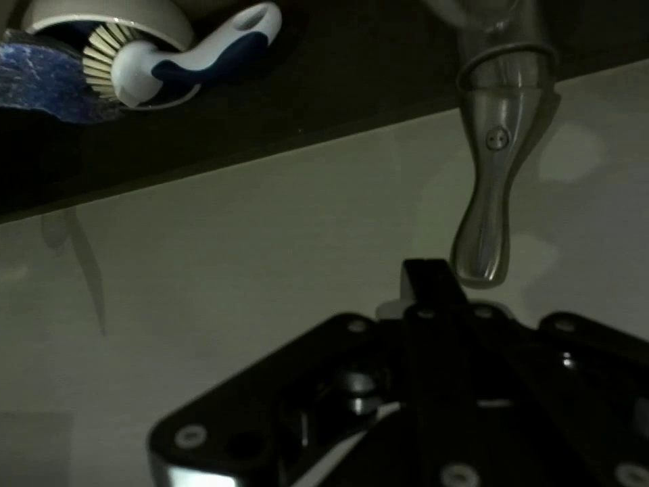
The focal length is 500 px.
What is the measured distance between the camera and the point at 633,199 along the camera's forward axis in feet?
0.997

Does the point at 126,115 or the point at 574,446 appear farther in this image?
the point at 126,115

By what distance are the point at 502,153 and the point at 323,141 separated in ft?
0.674

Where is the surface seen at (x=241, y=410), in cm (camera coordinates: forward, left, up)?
(9.2, 1.5, -3.1)

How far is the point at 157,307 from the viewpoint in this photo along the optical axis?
1.543 feet

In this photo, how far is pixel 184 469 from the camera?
7.9 centimetres

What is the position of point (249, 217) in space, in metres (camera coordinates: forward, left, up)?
(0.439, 0.066, 0.023)

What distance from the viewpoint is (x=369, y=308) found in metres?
0.372

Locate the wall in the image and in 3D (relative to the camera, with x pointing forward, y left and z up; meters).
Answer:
(241, 271), at (0.433, 0.072, -0.024)

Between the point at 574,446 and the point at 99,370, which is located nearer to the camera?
the point at 574,446

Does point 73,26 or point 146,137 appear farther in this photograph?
point 146,137

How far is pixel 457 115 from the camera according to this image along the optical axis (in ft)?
1.197

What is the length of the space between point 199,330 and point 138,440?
11.6 centimetres

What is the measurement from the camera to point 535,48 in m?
0.233

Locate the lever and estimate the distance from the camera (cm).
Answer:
[491,189], 23.3 cm

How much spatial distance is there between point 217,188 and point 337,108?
0.455ft

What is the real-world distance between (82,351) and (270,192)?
10.22 inches

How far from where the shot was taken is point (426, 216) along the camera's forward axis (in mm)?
364

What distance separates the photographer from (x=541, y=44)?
0.233m
